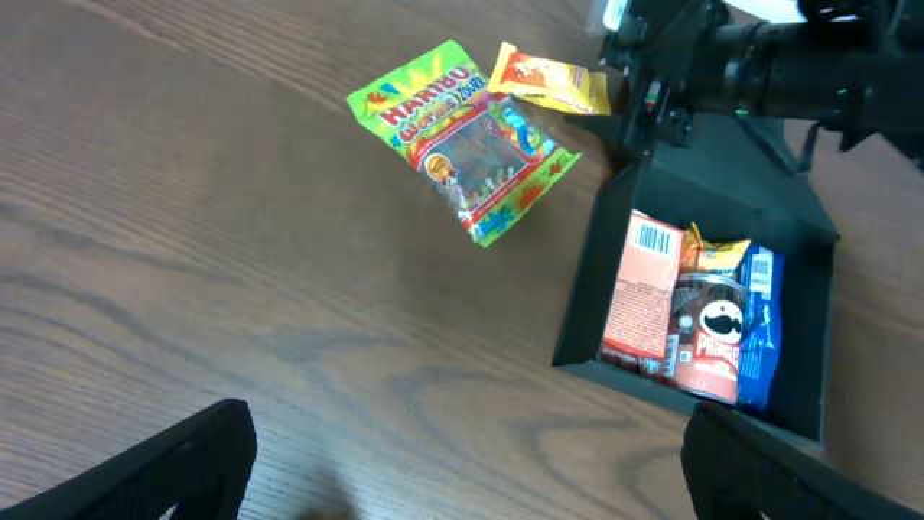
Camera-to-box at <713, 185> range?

415mm

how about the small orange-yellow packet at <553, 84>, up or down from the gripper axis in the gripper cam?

up

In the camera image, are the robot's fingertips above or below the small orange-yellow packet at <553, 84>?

below

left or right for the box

right

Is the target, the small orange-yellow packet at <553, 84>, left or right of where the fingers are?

right

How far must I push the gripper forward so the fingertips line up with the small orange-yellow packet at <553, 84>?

417mm

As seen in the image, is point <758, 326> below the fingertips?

no

